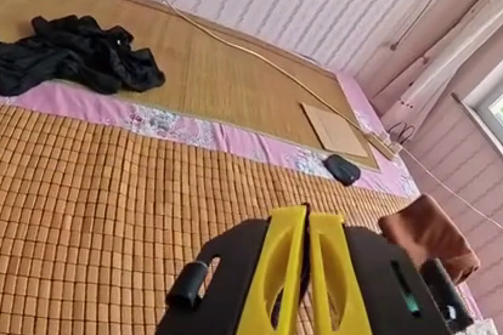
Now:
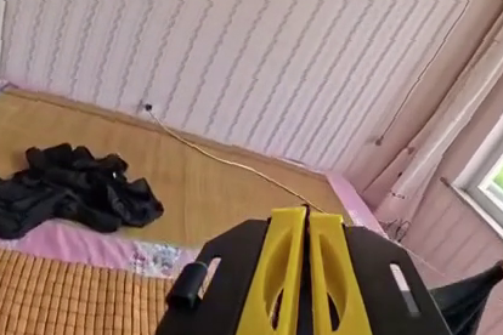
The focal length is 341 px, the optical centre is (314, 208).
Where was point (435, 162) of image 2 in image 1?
[448, 76]
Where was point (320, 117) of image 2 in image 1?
[335, 13]
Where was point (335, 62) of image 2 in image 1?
out of view
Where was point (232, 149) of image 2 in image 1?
[242, 36]
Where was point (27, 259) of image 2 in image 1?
[24, 113]
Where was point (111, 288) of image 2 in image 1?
[104, 142]
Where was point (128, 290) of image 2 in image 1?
[121, 145]
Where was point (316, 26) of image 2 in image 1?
out of view
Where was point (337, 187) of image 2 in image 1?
[346, 88]
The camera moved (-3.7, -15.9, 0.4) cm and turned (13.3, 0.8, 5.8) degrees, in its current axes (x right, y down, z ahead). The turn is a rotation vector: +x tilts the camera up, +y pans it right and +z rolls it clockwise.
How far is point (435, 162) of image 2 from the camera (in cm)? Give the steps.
Same point in image 1: (448, 76)
Lens distortion: too large to triangulate
Depth ≈ 247.4 cm
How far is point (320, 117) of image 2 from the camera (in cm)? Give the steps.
Same point in image 1: (335, 13)
Lens distortion: too large to triangulate
Depth ≈ 221.6 cm
